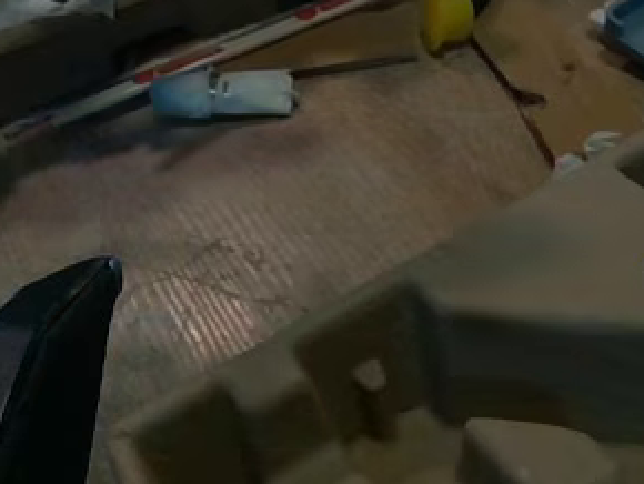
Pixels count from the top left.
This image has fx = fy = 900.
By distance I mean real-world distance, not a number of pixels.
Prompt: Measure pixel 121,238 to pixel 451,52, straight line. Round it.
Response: ~7 inches

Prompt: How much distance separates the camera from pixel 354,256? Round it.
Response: ~13 inches

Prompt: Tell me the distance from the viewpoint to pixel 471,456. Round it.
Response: ~8 inches

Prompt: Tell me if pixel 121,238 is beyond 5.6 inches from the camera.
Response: yes

